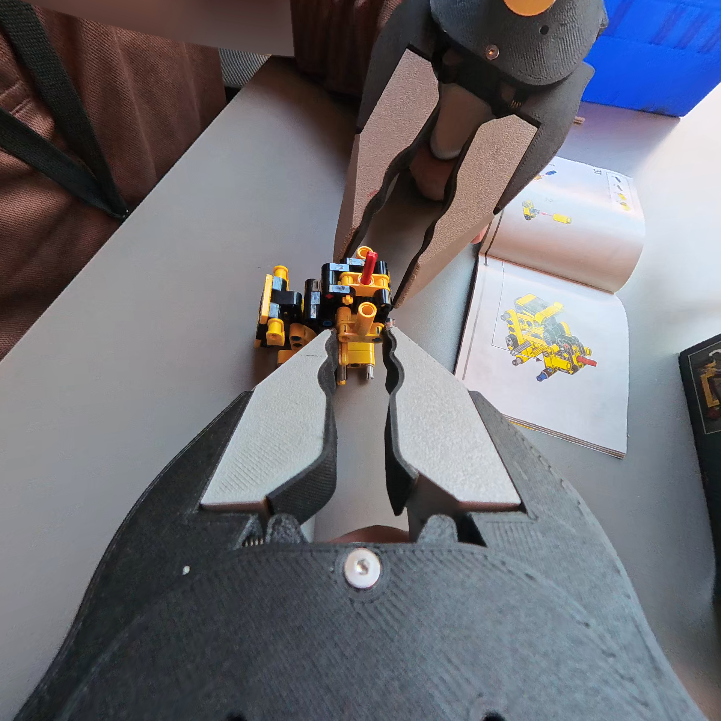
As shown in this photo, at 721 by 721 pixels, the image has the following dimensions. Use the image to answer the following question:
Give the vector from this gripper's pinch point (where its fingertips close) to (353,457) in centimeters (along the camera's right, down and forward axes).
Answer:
(-0.3, 6.4, 0.4)

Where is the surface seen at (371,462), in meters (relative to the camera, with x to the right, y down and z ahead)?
(0.006, 0.053, 0.156)

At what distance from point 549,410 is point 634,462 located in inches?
2.01

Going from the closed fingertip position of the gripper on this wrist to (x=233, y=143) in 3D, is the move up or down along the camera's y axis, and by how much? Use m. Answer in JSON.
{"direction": "up", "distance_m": 0.169}

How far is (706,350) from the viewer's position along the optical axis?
0.184 metres

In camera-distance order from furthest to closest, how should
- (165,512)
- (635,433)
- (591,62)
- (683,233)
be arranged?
(591,62) > (683,233) > (635,433) > (165,512)

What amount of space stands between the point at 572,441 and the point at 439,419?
0.433 feet

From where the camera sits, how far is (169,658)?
4.1 cm

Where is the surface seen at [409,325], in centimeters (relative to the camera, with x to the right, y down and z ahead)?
(3.2, -2.3, 19.4)

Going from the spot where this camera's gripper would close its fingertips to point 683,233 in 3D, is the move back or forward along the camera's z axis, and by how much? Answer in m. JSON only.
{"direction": "forward", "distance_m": 0.101}

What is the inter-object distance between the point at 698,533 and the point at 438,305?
0.180m

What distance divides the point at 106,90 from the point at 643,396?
14.68 inches

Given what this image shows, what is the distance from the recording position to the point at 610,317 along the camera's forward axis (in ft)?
0.659

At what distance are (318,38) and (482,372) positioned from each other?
0.316 m

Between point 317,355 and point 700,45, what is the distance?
468mm

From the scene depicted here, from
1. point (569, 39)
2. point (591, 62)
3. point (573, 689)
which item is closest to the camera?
point (573, 689)

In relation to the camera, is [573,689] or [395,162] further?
[395,162]

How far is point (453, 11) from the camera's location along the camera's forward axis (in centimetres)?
13.1

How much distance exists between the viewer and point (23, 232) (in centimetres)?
16.7

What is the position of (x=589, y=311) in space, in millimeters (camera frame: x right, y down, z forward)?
(153, -32, 202)

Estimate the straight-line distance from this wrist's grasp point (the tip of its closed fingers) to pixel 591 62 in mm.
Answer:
393

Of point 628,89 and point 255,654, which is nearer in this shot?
point 255,654

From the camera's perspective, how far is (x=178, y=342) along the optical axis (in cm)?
17.5

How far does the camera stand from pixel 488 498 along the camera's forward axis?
0.212ft

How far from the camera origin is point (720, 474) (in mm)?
159

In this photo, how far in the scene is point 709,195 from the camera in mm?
279
